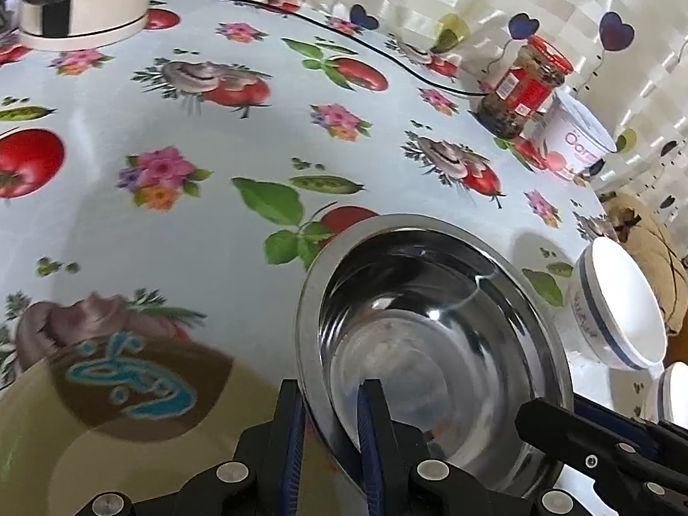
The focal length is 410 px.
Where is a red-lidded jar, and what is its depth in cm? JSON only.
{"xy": [541, 67], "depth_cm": 36.8}
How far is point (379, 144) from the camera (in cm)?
34.1
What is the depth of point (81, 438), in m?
0.13
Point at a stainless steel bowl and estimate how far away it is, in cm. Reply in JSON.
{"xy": [409, 303], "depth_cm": 18.5}
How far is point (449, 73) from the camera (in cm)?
51.6
